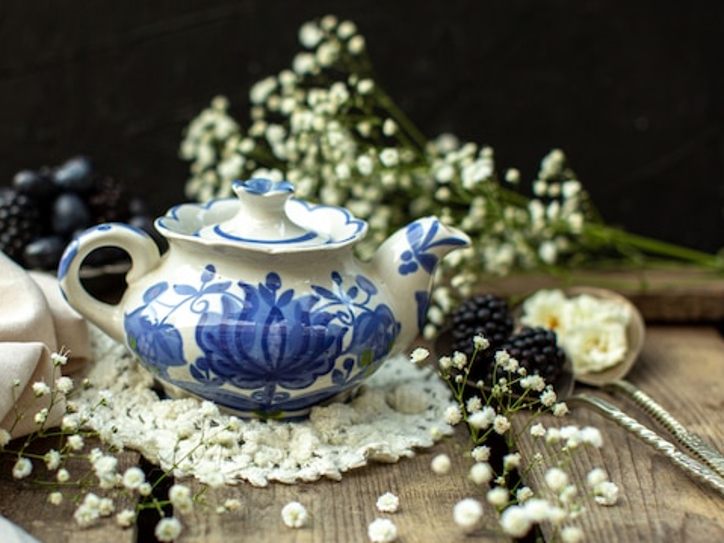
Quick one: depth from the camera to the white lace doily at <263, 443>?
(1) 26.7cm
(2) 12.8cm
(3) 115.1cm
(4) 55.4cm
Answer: (4) 55.4cm
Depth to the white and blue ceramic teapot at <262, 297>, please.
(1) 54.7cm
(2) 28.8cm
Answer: (1) 54.7cm
